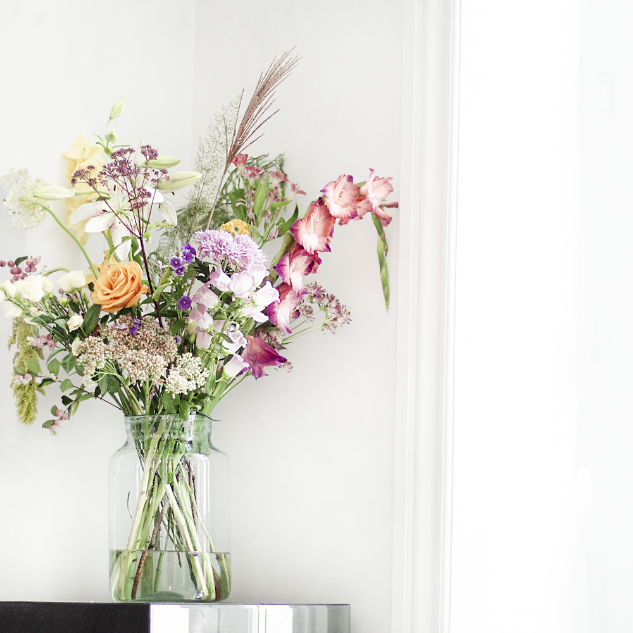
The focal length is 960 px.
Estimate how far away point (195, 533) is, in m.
1.41
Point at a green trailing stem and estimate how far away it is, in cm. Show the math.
Location: (382, 259)
Opposite edges: (375, 216), (388, 311)
Size in pixels = sqrt((388 - 375)^2 + (311 - 216)^2) = 96 px
Physical size ≈ 14.9 cm
Distance = focal length * physical size / size in pixels = 960 * 14.9 / 96 = 149.0 cm
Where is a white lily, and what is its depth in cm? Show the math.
Location: (119, 216)
Opposite edges: (70, 221), (170, 209)
Size in pixels = sqrt((170 - 70)^2 + (221 - 209)^2) = 101 px
Physical size ≈ 15.3 cm
Distance = focal length * physical size / size in pixels = 960 * 15.3 / 101 = 145.4 cm
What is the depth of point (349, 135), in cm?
160.0
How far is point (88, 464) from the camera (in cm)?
157.0
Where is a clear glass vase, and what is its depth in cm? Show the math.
Location: (169, 513)
Opposite edges: (166, 415), (170, 601)
Size in pixels = sqrt((170 - 166)^2 + (601 - 415)^2) = 186 px
Physical size ≈ 27.3 cm
Distance = focal length * physical size / size in pixels = 960 * 27.3 / 186 = 140.9 cm
